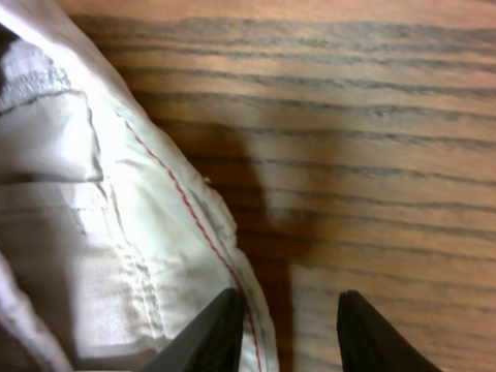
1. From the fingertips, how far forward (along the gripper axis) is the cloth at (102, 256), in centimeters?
Still 1.8 cm.
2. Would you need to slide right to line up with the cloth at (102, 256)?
No
